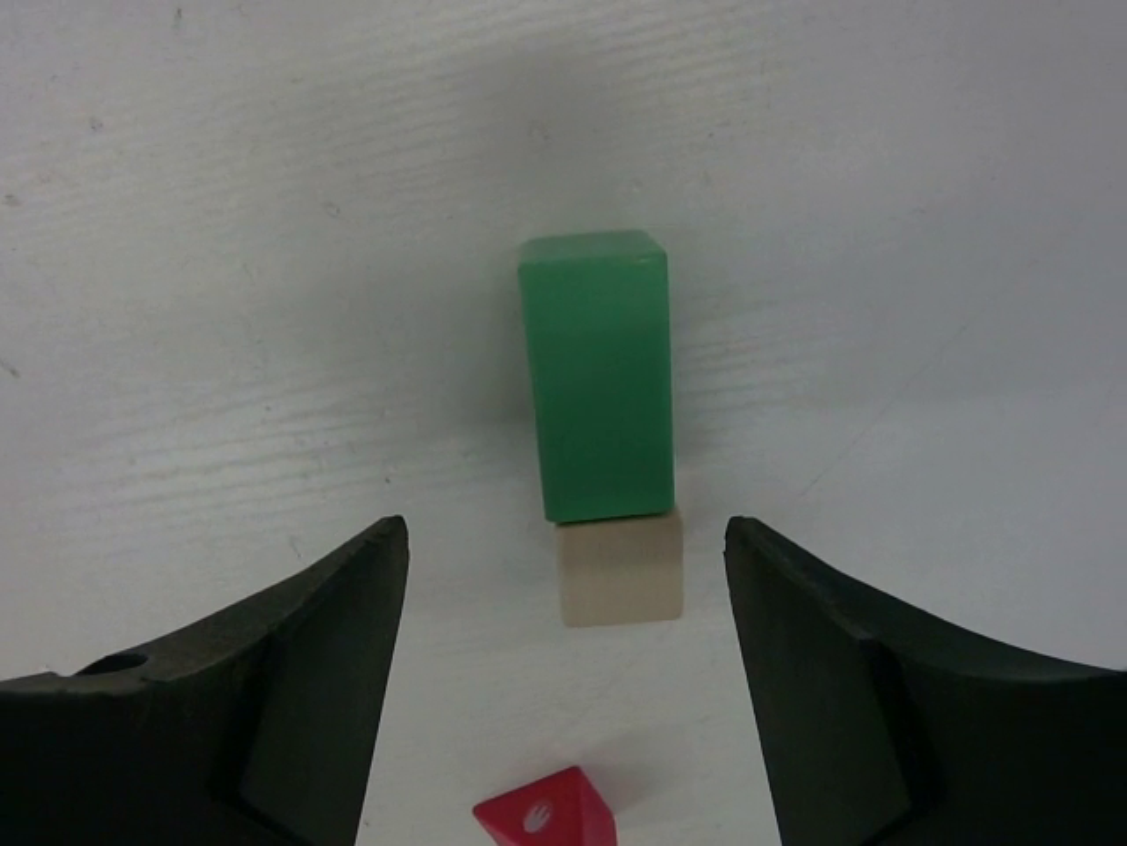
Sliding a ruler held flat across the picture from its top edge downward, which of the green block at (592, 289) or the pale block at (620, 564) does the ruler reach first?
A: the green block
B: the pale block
A
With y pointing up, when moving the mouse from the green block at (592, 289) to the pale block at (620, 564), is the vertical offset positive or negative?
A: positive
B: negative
B
